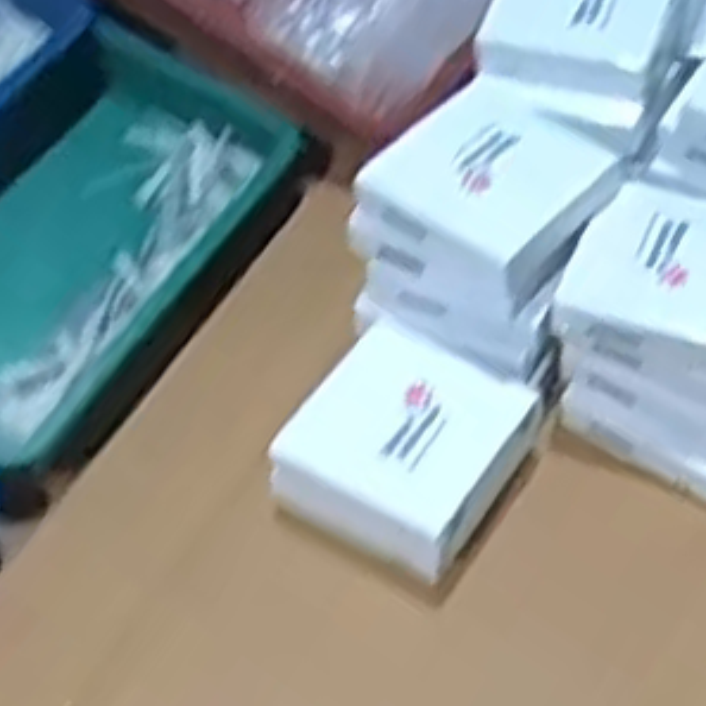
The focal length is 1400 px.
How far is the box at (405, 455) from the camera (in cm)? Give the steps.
Endpoints: (309, 394), (500, 498)
Real size ≈ 9.5 cm
Apparent size = √((500 − 309)² + (498 − 394)²) = 217 px
Depth = focal length × real size / apparent size = 1400 × 9.5 / 217 = 61.3 cm
